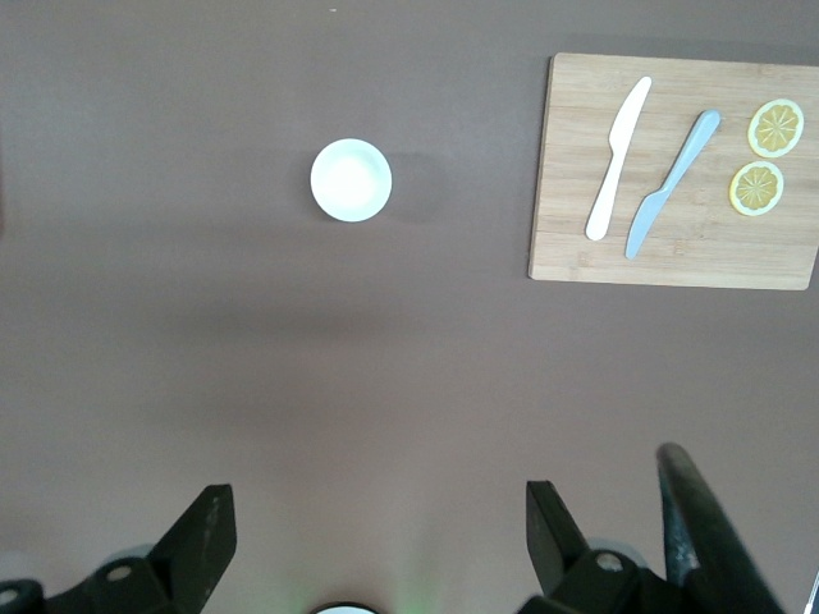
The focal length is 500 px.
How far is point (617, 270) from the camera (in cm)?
56.3
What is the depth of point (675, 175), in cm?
53.3
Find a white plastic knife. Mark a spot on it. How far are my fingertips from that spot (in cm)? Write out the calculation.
Where the fingertips would meet: pixel (379, 489), depth ≈ 16.4 cm
White plastic knife: pixel (623, 124), depth ≈ 51.9 cm
Ahead = object depth − fingertip depth = 51.9 − 16.4 = 35.5 cm
Right of the fingertips ≈ 23.4 cm
Down from the fingertips ≈ -25.4 cm
Distance = √(ahead² + right² + down²) = √(35.5² + 23.4² + (-25.4)²) = 49.5 cm
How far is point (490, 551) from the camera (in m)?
0.671
